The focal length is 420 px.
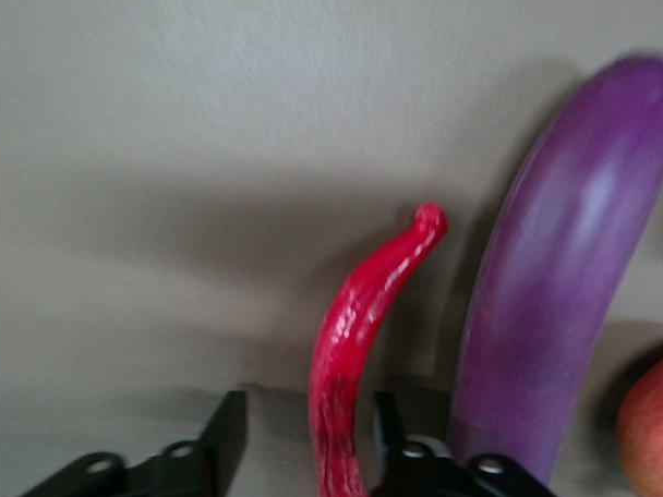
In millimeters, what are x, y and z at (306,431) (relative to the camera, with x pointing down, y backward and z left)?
(74, -169, 10)

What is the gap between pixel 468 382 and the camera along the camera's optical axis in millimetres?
143

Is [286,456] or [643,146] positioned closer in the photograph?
[643,146]

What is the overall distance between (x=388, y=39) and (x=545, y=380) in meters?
0.12

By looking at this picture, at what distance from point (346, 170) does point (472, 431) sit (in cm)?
9.9

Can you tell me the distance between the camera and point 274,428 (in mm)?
168

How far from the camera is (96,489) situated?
98 millimetres

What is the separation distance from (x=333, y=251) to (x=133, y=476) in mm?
88

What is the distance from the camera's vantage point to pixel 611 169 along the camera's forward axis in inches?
4.48

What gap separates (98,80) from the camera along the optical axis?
0.13m

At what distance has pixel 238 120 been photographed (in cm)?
13.3

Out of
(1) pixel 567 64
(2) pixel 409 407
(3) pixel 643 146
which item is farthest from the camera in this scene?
(2) pixel 409 407

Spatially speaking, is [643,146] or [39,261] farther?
[39,261]

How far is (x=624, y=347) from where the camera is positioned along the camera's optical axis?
16.7 centimetres

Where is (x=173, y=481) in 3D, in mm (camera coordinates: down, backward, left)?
(55, -98, 37)

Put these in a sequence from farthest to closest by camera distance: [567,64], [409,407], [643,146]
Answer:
[409,407] > [567,64] > [643,146]

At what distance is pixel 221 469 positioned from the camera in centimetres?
12.6

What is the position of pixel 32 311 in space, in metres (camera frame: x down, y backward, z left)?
(0.022, -0.147, 0.105)

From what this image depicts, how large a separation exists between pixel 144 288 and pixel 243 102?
0.236 ft

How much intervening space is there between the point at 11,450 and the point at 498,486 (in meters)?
0.18

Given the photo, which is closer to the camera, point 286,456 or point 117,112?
point 117,112

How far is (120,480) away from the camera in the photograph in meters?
0.10

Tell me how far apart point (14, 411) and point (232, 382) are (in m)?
0.08
